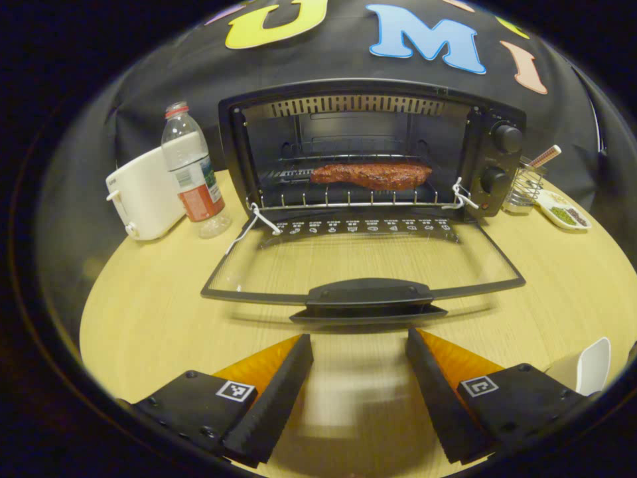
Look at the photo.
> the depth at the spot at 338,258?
Approx. 24.3 cm
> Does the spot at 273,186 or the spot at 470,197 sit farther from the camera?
The spot at 273,186
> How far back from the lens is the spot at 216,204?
Approx. 30.1 cm
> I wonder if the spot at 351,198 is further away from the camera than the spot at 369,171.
Yes
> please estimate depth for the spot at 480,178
Approx. 19.9 cm
